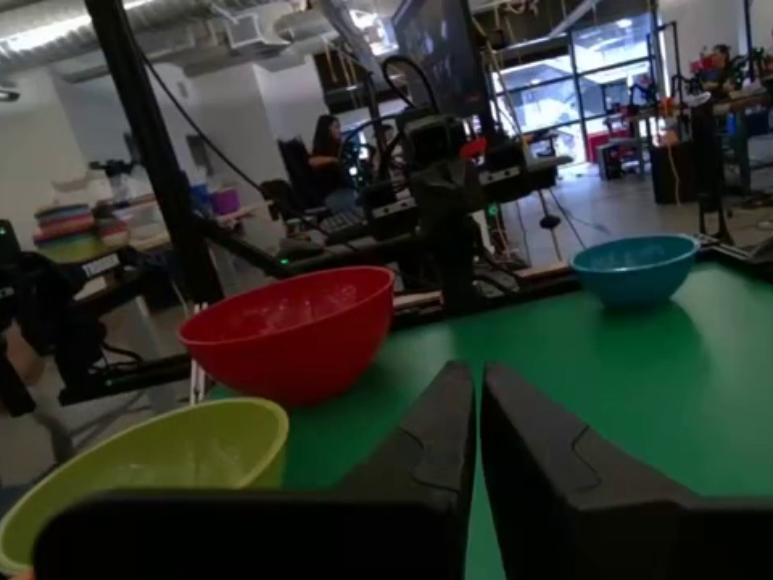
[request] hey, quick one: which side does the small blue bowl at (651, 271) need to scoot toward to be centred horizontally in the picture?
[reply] left
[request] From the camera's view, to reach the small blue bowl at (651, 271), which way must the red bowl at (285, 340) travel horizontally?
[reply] right
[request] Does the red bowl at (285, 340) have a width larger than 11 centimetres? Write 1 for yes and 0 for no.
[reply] 1
